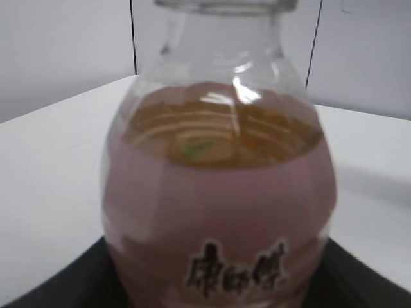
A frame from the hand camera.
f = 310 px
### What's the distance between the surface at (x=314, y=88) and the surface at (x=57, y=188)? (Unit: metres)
Roughly 0.427 meters.

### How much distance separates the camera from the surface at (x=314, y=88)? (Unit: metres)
Roughly 0.540 meters.

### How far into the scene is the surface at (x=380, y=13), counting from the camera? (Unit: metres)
Roughly 0.456 meters.

